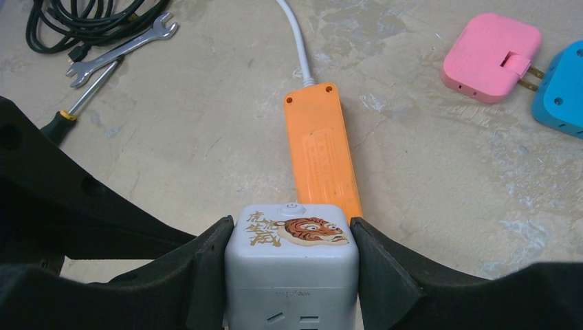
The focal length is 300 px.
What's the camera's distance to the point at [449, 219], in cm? The point at [449, 219] is at a depth of 23.9 centimeters.
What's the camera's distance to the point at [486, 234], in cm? The point at [486, 234] is at a depth of 23.0 centimeters.
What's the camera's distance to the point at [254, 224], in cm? The point at [254, 224] is at a depth of 14.1 centimeters.
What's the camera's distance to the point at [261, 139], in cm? The point at [261, 139] is at a depth of 30.0 centimeters.
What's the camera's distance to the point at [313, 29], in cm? The point at [313, 29] is at a depth of 30.7 centimeters.
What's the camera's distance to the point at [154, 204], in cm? The point at [154, 204] is at a depth of 32.2 centimeters.
